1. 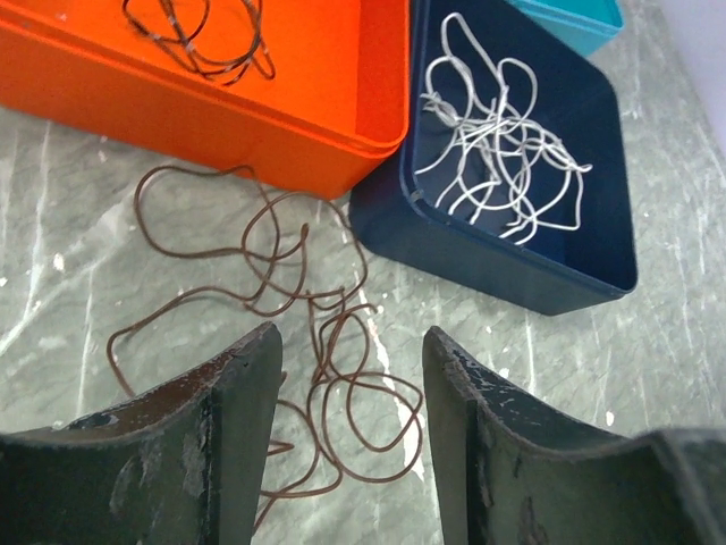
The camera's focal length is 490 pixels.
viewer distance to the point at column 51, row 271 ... 19.6 cm
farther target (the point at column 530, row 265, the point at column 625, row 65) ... the point at column 625, row 65
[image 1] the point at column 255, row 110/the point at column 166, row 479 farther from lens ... the point at column 255, row 110
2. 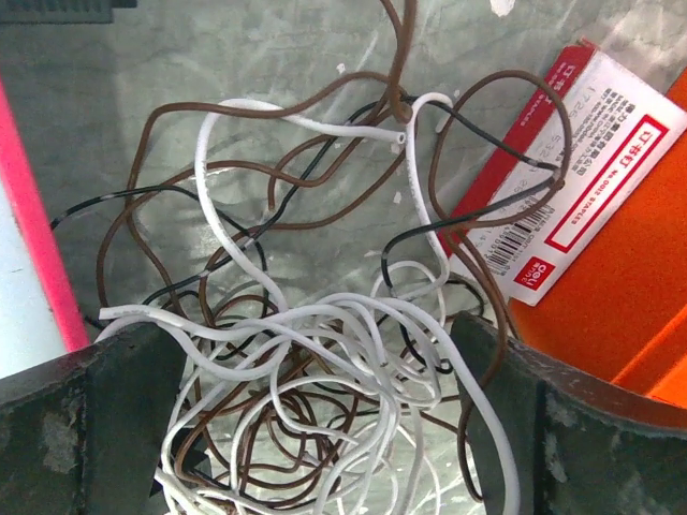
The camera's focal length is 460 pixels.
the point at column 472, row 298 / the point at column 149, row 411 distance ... 11.0 cm
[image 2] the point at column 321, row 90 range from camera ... 12.7 cm
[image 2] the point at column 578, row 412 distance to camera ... 7.1 cm
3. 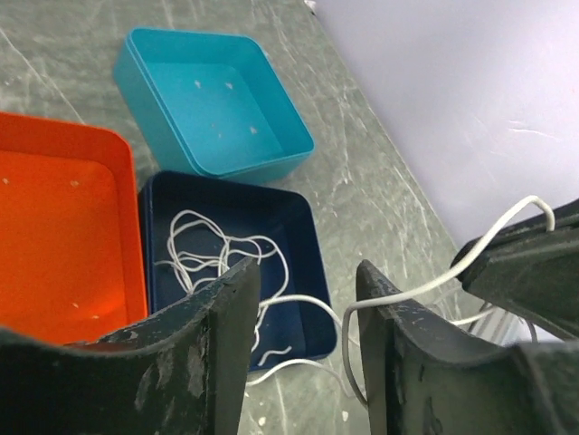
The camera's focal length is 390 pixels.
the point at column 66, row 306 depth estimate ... 32.6 cm
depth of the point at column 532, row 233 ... 11.0 cm
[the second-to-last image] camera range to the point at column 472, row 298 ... 16.6 cm
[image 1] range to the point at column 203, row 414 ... 8.1 cm
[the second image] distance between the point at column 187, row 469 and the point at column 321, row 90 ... 14.7 cm
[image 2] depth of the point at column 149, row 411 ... 11.5 cm
